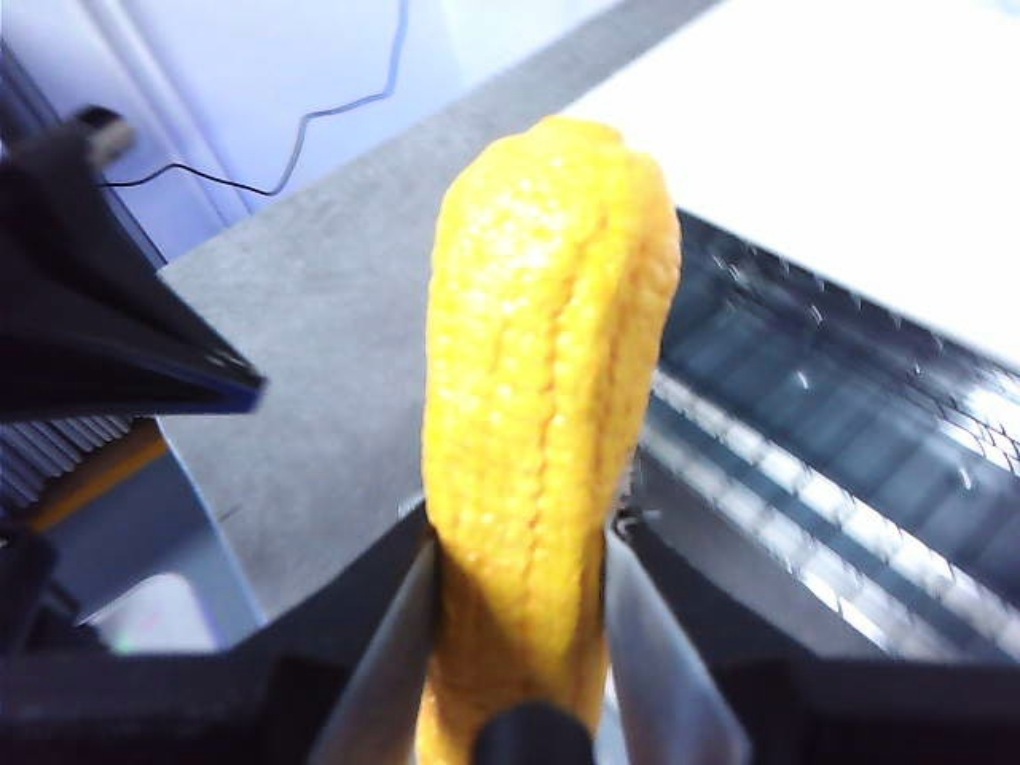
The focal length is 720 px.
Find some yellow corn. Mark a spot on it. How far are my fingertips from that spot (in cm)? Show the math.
Where the fingertips would meet: pixel (528, 552), depth: about 12.3 cm
Yellow corn: pixel (542, 383), depth: about 10.1 cm
Forward = object depth - fingertip depth = 10.1 - 12.3 = -2.2 cm
Right of the fingertips: about 0.2 cm
Down from the fingertips: about -2.9 cm
Distance = sqrt(forward^2 + right^2 + down^2) = sqrt((-2.2)^2 + 0.2^2 + (-2.9)^2) = 3.6 cm
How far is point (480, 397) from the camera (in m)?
0.103
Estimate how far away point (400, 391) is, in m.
0.546
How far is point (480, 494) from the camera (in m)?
0.108
